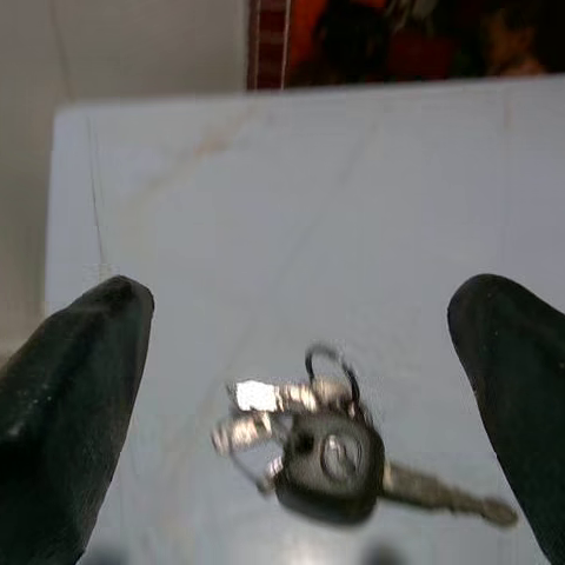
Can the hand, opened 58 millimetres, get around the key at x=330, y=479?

yes

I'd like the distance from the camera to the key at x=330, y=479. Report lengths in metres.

about 0.152 metres

